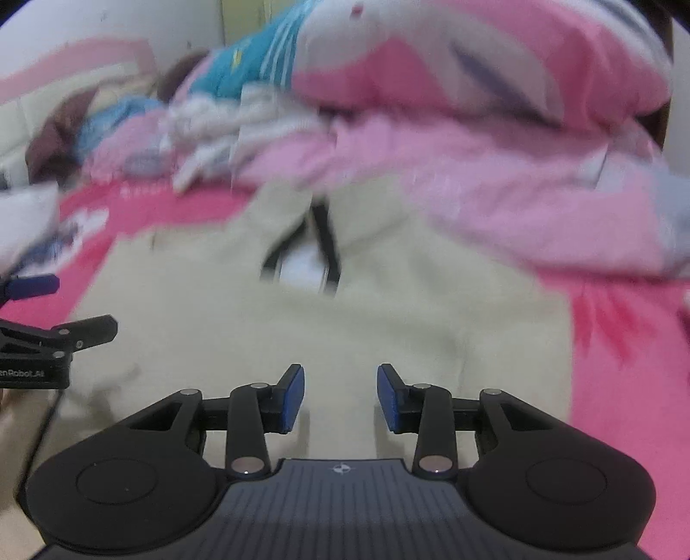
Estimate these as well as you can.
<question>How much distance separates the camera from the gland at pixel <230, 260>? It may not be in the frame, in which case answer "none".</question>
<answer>none</answer>
